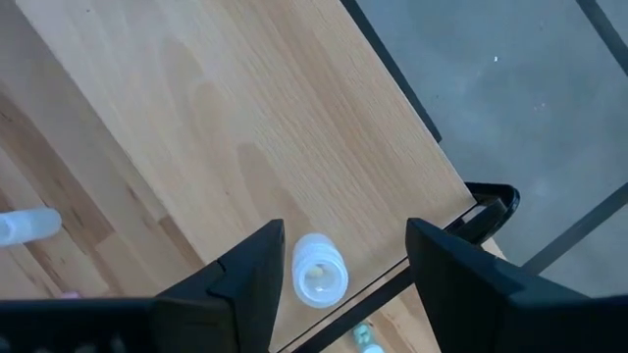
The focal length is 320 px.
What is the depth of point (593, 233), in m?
1.303
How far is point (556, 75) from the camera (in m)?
1.292
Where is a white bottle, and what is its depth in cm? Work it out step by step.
Pixel: (26, 225)
Edges: (27, 210), (32, 240)
Size in pixels = √((32 − 27)² + (240 − 210)²) = 30 px
Physical size ≈ 3.1 cm
Depth = focal length × physical size ÷ size in pixels = 320 × 3.1 ÷ 30 = 33.1 cm
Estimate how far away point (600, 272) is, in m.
1.305
